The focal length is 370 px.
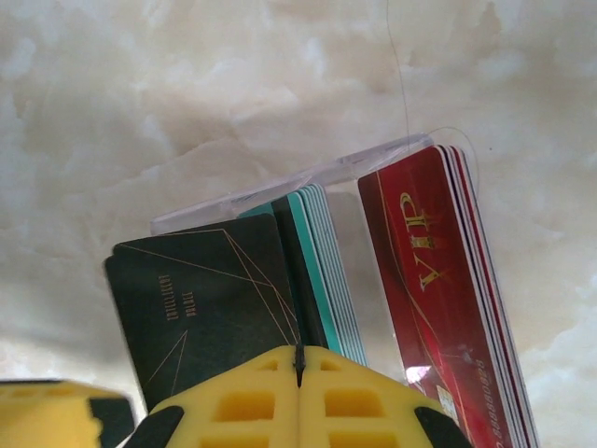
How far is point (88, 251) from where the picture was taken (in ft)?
0.63

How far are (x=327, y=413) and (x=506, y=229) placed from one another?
0.13 meters

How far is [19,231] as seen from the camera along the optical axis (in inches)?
7.83

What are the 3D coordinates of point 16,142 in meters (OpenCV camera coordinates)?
(-0.153, -0.046, 0.196)

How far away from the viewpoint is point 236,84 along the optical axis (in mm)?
174

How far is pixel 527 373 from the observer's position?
159mm

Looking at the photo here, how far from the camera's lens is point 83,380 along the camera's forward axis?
0.647 feet

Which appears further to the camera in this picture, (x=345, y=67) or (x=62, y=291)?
(x=62, y=291)

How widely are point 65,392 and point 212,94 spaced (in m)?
0.14

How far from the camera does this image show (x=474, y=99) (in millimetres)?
157

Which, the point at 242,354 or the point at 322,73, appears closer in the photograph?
the point at 242,354

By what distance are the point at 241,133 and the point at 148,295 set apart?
88 mm

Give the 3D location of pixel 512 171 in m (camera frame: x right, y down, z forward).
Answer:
(0.092, -0.024, 0.156)

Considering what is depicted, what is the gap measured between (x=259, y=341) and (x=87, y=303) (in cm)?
12.4

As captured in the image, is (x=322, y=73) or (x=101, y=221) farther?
(x=101, y=221)

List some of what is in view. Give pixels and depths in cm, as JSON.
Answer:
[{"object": "dark grey card", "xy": [215, 299], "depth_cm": 12.2}]

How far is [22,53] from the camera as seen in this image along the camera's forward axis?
0.19m

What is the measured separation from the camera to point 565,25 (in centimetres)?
15.0
